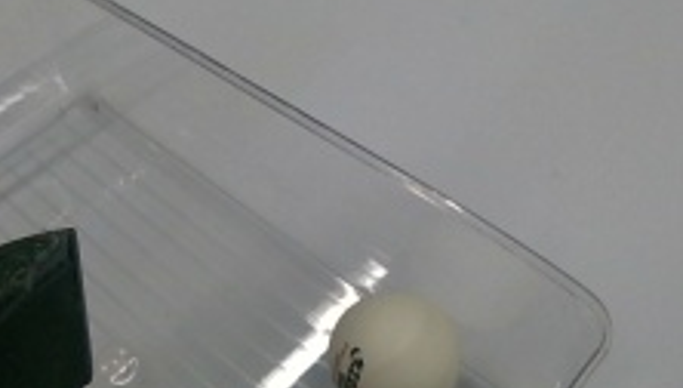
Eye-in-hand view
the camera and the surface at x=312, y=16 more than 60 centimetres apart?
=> No
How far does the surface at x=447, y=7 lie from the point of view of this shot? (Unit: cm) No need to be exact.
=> Around 35 centimetres
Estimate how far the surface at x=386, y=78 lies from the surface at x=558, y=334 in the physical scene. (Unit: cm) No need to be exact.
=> Around 15 centimetres
